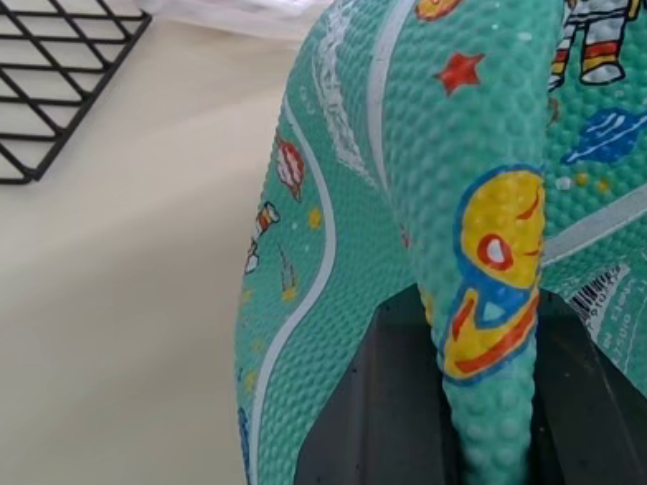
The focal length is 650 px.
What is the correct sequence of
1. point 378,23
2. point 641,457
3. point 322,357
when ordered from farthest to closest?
point 322,357 > point 378,23 > point 641,457

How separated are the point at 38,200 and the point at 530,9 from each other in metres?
0.287

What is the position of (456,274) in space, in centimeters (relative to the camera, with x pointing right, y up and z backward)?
(1.3, -0.3, -6.2)

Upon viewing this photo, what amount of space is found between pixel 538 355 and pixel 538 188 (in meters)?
0.018

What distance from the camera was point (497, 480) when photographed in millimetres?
59

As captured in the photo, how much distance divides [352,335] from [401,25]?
0.051 meters

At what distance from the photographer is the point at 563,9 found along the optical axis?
0.077 metres

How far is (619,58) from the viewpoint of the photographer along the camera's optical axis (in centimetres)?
8.8

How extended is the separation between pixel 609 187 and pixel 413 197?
3.9 centimetres

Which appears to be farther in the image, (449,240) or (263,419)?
(263,419)

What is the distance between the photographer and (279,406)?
11.6cm

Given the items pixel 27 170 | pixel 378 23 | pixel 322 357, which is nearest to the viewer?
pixel 378 23

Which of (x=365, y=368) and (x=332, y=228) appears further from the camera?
(x=332, y=228)

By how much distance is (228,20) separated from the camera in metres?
0.382

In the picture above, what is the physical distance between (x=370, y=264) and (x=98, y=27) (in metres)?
0.358

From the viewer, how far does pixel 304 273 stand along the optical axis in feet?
0.413

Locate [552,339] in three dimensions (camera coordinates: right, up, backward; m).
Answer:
(0.025, -0.011, -0.070)

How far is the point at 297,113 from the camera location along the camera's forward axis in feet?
0.411

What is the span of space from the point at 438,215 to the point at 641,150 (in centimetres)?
4.5

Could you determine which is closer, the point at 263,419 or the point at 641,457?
the point at 641,457

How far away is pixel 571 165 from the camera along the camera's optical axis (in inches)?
3.56

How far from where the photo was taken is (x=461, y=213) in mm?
63

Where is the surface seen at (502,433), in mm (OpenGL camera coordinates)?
(17, -18, -60)
